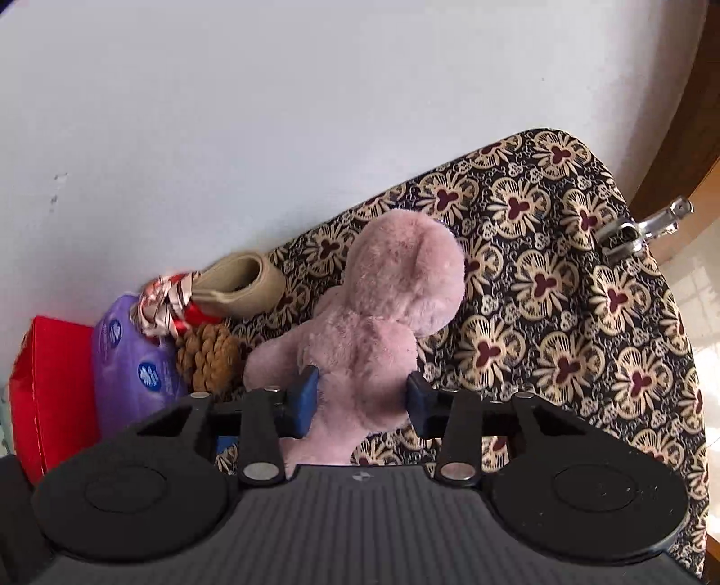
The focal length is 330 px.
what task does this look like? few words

Grasping a pink plush toy

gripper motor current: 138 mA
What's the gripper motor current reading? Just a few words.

138 mA

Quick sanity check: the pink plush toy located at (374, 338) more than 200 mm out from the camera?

no

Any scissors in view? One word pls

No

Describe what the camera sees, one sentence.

A black gripper with blue-tipped fingers is at a pink plush toy on a dark floral-patterned surface, with a pine cone, a purple pack, a beige roll and a red box to the left against a white wall.

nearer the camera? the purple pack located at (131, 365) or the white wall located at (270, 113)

The white wall is closest.

